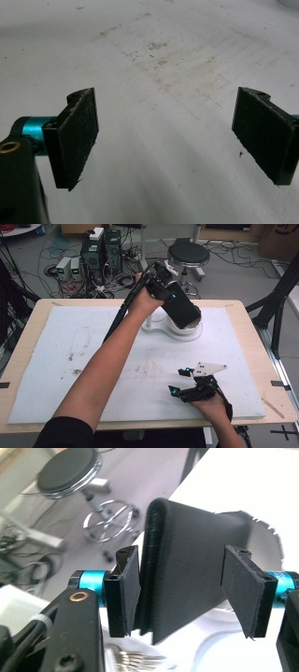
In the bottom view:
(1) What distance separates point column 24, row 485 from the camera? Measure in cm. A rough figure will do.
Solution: 217 centimeters.
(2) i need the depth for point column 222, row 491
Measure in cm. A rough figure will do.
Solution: 40 centimeters.
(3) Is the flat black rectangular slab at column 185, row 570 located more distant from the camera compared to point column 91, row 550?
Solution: No.
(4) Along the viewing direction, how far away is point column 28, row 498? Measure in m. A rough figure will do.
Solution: 2.01 meters.
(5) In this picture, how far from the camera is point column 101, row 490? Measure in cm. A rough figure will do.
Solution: 163 centimeters.
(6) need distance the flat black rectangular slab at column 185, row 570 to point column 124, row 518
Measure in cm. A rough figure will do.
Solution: 126 centimeters.
